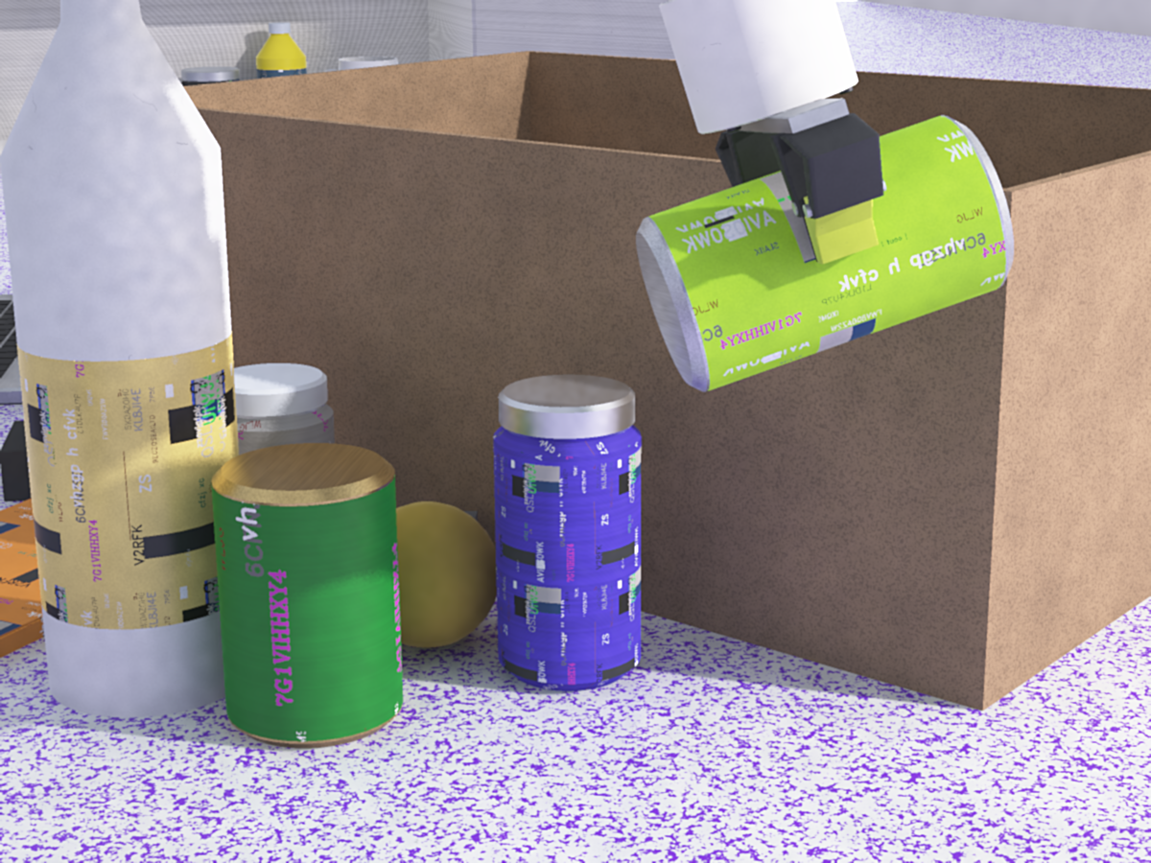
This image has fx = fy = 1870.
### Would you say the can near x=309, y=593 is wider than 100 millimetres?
no

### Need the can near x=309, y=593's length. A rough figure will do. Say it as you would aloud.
one hundred twenty-six millimetres

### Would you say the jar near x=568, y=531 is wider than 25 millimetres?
yes

